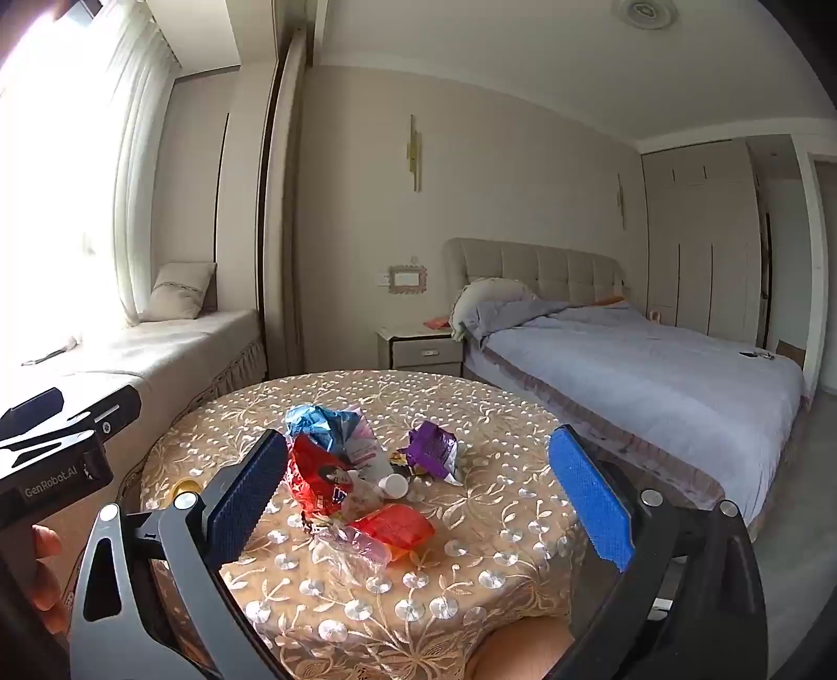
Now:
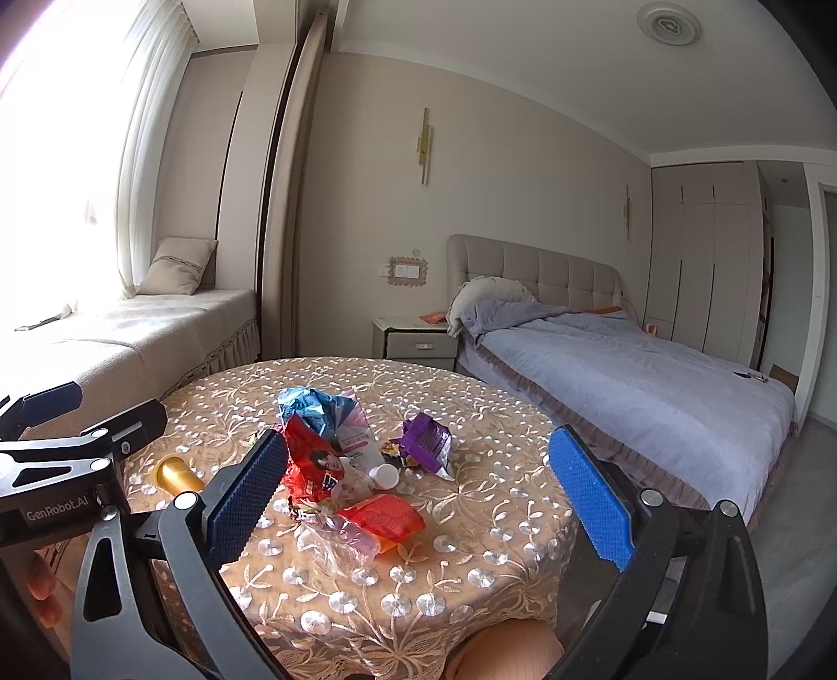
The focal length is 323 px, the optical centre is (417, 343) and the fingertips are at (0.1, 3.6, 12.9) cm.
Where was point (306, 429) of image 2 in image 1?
[314, 446]
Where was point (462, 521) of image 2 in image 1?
[472, 525]
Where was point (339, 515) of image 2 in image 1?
[351, 526]
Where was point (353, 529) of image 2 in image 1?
[364, 539]
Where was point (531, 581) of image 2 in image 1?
[542, 580]
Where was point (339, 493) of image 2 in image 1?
[349, 505]
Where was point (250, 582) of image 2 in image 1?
[268, 596]
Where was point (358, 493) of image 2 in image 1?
[368, 504]
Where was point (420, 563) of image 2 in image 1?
[432, 568]
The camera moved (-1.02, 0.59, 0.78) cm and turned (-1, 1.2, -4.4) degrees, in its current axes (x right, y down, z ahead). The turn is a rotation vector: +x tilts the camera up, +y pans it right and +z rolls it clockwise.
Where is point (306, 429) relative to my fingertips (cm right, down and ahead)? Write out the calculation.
In image 1: (314, 446)
Lens distortion: small
Without the rotation = (314, 446) rotated by (1, -1.2, 4.4) degrees = (300, 432)
Disparity in x = 300 - 306 = -6 px, too small to triangulate
Estimated depth ~ 29.9 cm
Right of the camera ~ -11.0 cm
Down from the camera ~ 8.5 cm
From the fingertips = (right, down, depth) - fingertips = (-11.0, 8.5, 29.9) - (0.1, 3.6, 12.9) = (-11.1, 4.9, 17.0) cm
Is that point where the fingertips would close? no
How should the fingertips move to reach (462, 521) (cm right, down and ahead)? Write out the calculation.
In image 1: (472, 525)
Lens distortion: noticeable, but triangulation still works here
Without the rotation = (472, 525) rotated by (1, -1.2, 4.4) degrees = (451, 521)
Disparity in x = 451 - 462 = -11 px
Pixels from centre = 451 - 417 = 34 px
Depth = (focal length * move right - pixels from centre * move ahead) / disparity = (323 * (-1.02) - 34 * 0.78) / (-11) = (-329.46 - 26.52) / (-11) = -355.98 / (-11) = 32.4 cm
Right of the camera ~ 5.1 cm
Down from the camera ~ 20.2 cm
From the fingertips = (right, down, depth) - fingertips = (5.1, 20.2, 32.4) - (0.1, 3.6, 12.9) = (5.0, 16.6, 19.5) cm
Is that point where the fingertips would close? no
